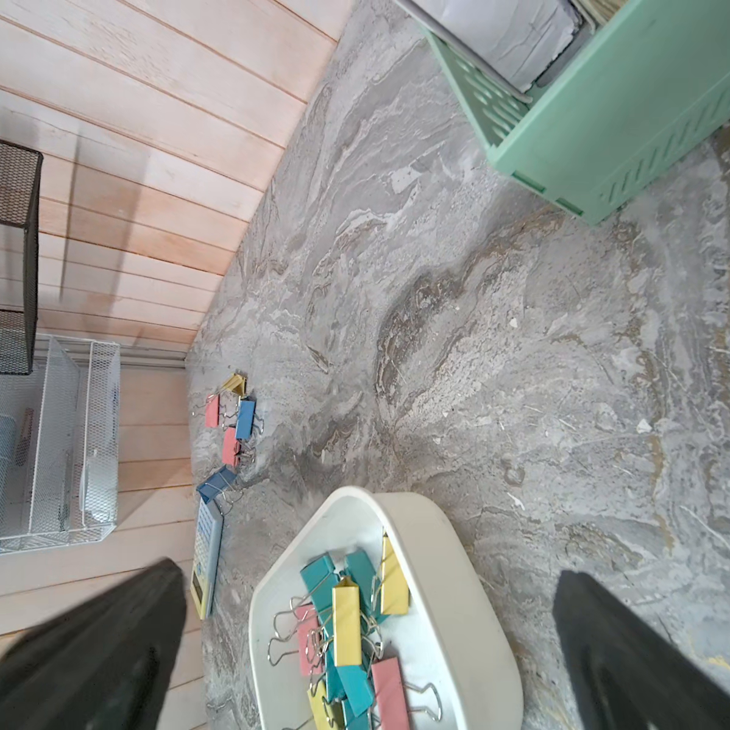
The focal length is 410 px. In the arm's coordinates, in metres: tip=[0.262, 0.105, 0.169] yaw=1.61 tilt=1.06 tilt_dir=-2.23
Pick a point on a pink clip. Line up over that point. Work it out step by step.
Pink clip: at (385, 671)
Going straight down, the gripper lands at: (655, 508)
Offset right in the image ~ -0.178 m
Offset up in the image ~ -0.137 m
Image right, in the arm's axes = (cos(yaw), sin(yaw)) = (cos(1.61), sin(1.61)) = (-0.039, 0.999)
Image up, in the arm's axes = (-sin(yaw), cos(yaw)) = (-0.999, -0.039)
Move = offset right * image right + offset up * image up = -0.178 * (-0.039, 0.999) + (-0.137) * (-0.999, -0.039) = (0.144, -0.172) m
Target = tip + move = (0.262, 0.105) + (0.144, -0.172) = (0.406, -0.067) m
Length of the move = sqrt(0.144**2 + (-0.172)**2) = 0.224 m
Lined up to begin with (within 0.02 m)? 0.224 >= 0.02, so no
